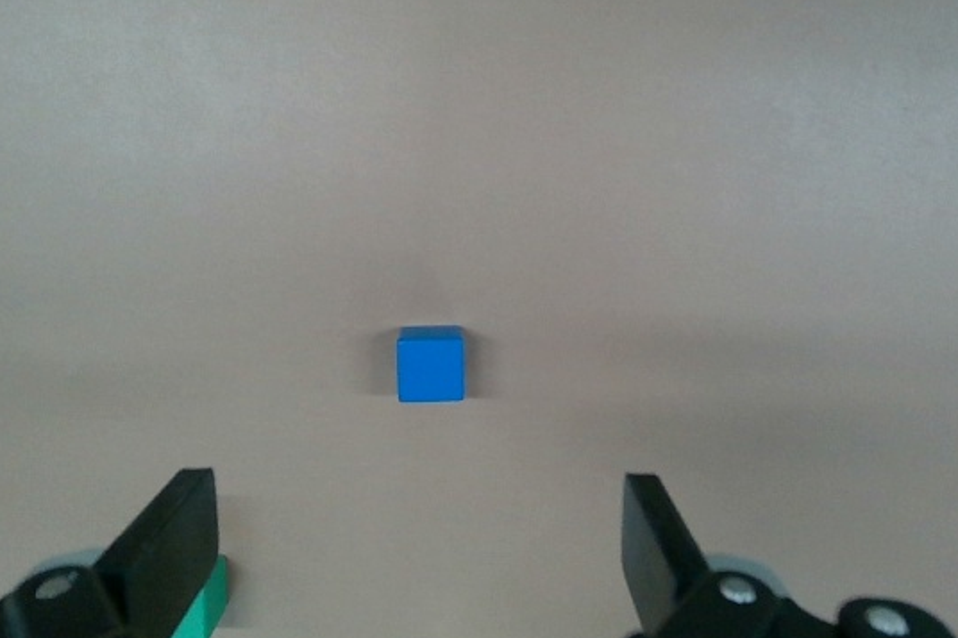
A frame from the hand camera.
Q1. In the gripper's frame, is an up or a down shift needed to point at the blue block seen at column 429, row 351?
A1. Shift down.

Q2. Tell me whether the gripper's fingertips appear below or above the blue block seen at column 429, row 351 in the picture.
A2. The gripper's fingertips appear below the blue block seen at column 429, row 351 in the picture.

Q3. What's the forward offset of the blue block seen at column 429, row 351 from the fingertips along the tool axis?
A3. Roughly 35.9 centimetres ahead of the tips.

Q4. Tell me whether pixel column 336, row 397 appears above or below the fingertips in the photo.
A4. In the photo, pixel column 336, row 397 is above the fingertips.

